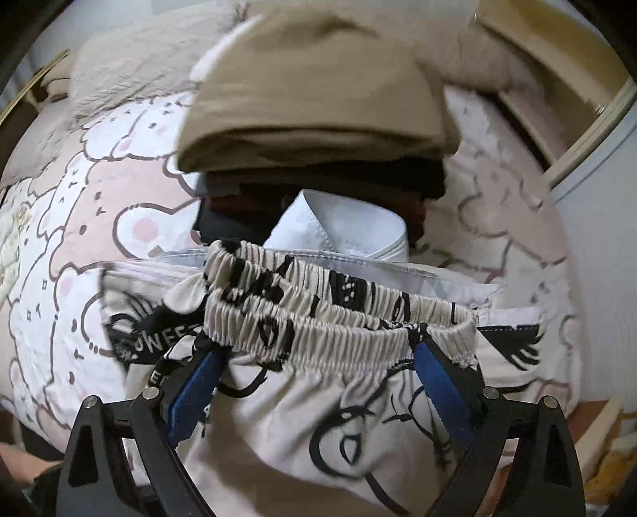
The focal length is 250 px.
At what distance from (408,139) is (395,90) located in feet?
0.218

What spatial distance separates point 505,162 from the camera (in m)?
0.483

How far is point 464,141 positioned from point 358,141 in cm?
49.2

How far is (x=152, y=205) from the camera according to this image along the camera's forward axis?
38.7 cm

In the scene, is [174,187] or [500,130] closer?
[174,187]

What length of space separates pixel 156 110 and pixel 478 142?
0.918 meters

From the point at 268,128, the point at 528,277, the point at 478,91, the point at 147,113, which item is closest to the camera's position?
the point at 268,128

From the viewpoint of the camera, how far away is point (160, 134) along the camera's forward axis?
45.1 cm

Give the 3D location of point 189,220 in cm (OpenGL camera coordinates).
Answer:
(-23.2, 9.3, -38.4)

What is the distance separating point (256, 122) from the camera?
0.173 meters

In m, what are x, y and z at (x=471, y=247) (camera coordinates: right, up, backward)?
(0.267, 0.045, -0.377)

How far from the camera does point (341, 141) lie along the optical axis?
0.587 ft

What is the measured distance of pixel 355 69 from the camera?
19.9cm

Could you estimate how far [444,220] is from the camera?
0.385 m

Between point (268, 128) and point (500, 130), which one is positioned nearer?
point (268, 128)

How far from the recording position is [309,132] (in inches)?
6.96

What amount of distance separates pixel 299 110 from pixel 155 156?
461mm

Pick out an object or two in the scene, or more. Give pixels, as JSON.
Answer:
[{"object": "waistband", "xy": [339, 314]}]
